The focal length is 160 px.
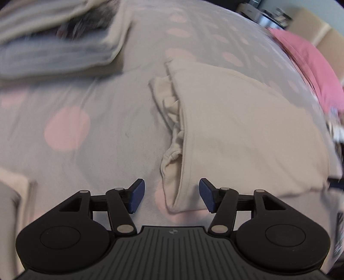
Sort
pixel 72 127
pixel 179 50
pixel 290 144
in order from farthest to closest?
1. pixel 179 50
2. pixel 290 144
3. pixel 72 127

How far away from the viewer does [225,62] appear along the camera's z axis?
14.96 inches

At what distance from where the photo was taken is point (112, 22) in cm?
18.9

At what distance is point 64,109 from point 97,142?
8.1cm

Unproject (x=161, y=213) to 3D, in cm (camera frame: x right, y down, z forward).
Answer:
(-1.2, 8.0, 17.3)

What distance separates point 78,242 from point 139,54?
0.340m

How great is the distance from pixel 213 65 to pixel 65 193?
0.392 metres

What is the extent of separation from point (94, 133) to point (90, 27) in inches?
5.81

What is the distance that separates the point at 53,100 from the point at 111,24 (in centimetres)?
14.9

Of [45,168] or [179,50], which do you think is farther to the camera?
[179,50]

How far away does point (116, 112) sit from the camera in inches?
8.59

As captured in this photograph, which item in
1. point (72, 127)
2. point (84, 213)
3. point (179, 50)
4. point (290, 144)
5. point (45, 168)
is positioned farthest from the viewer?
point (179, 50)

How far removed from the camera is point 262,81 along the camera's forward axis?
1.314ft

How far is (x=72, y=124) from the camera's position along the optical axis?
0.625 ft

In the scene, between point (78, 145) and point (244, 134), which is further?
point (244, 134)

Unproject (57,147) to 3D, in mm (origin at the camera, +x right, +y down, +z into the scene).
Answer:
(-150, 5, 170)

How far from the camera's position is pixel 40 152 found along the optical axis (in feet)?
0.524

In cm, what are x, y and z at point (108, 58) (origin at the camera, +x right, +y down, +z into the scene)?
(-9.9, -13.1, 20.9)

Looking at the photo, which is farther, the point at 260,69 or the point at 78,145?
the point at 260,69

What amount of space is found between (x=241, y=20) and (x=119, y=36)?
3.733 feet

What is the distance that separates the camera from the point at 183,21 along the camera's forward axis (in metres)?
0.476

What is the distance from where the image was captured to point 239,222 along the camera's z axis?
0.176 meters

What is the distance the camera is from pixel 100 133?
197 mm
